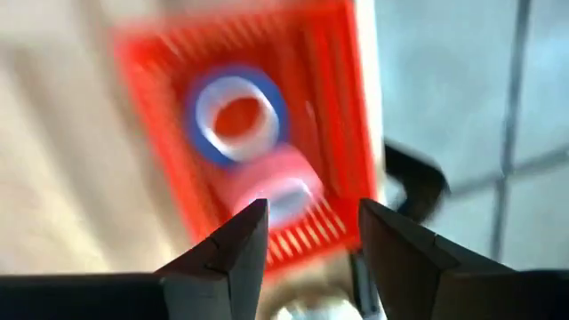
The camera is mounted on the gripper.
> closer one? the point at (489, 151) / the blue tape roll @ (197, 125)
blue tape roll @ (197, 125)
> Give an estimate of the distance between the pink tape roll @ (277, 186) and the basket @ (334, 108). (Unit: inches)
2.3
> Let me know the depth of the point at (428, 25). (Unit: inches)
43.4
